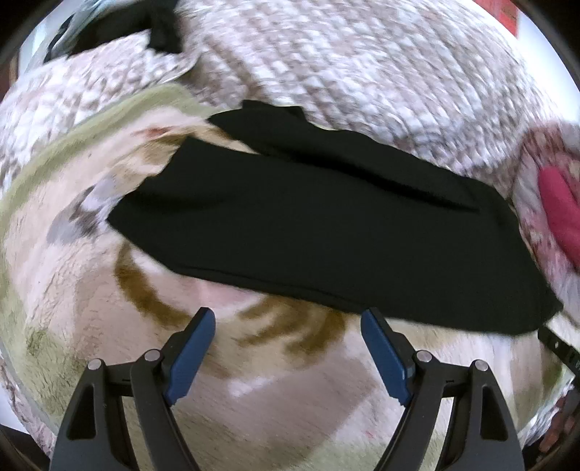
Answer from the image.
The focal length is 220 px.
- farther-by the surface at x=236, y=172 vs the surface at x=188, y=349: 0.123 m
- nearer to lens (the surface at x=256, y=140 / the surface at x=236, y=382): the surface at x=236, y=382
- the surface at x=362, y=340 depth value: 0.123 m
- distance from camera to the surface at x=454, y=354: 0.117 m
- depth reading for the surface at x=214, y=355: 0.105 m
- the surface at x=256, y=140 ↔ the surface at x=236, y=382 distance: 0.247 m
